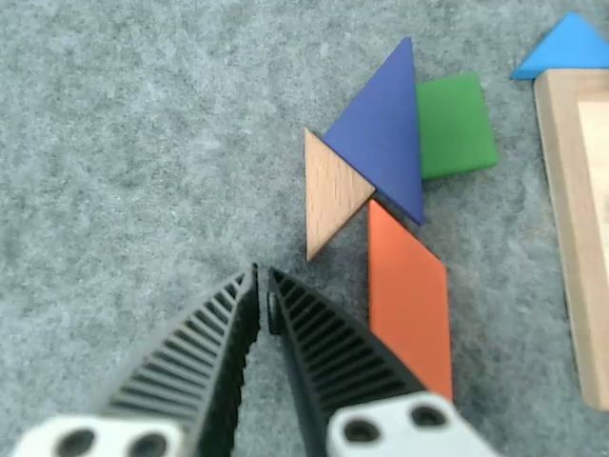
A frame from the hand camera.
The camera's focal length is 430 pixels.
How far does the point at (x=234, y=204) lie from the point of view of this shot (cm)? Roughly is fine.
It's 14 cm away.

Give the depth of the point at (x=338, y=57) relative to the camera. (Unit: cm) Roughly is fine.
The point at (x=338, y=57) sits about 16 cm away.

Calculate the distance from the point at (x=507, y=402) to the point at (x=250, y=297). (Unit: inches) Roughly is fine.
Best guess: 4 in.

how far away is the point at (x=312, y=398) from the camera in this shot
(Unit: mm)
Approximately 80 mm.

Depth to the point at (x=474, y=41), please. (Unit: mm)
Depth: 160 mm.

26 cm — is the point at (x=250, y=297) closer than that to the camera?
yes

